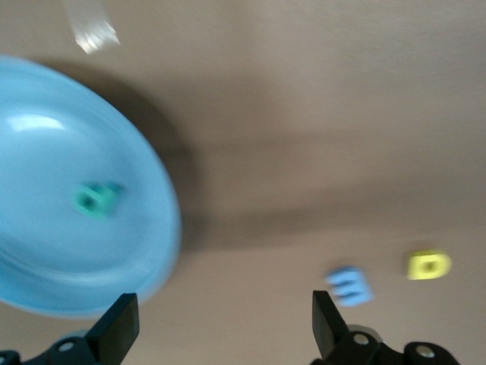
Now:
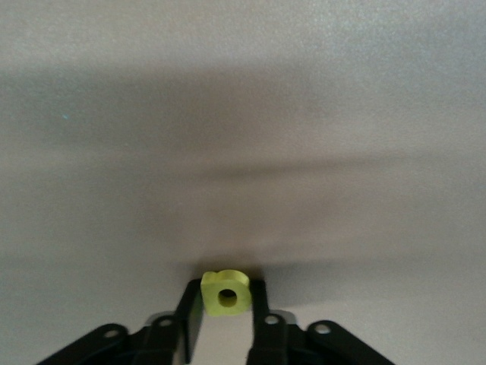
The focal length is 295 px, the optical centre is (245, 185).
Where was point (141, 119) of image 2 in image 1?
[396, 158]
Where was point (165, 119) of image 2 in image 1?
[411, 158]
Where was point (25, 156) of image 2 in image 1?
[319, 179]
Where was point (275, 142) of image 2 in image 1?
[474, 170]
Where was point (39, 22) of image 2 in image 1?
[355, 106]
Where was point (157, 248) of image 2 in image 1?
[381, 235]
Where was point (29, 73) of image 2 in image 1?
[339, 133]
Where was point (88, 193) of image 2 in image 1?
[349, 201]
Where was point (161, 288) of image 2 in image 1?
[375, 262]
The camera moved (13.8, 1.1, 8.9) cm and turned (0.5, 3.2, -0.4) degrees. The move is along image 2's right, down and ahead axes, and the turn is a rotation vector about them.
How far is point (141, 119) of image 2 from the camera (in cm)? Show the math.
Match in image 1: (396, 158)
Lens distortion: small
Corrected for the turn = (396, 158) rotated by (-0.5, -3.2, 0.4) degrees = (376, 162)
Shift in x = 376 − 141 = 235 px
Pixels from centre = 376 − 245 = 131 px
Depth = (focal length × move right − pixels from centre × move ahead) / shift = (295 × 13.8 − 131 × 8.9) / 235 = (4071 − 1165.9) / 235 = 2905.1 / 235 = 12.4 cm
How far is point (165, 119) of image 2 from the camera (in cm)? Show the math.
Match in image 1: (411, 158)
Lens distortion: small
Corrected for the turn = (411, 158) rotated by (-0.5, -3.2, 0.4) degrees = (390, 162)
Shift in x = 390 − 165 = 225 px
Pixels from centre = 390 − 245 = 145 px
Depth = (focal length × move right − pixels from centre × move ahead) / shift = (295 × 13.8 − 145 × 8.9) / 225 = (4071 − 1290.5) / 225 = 2780.5 / 225 = 12.4 cm
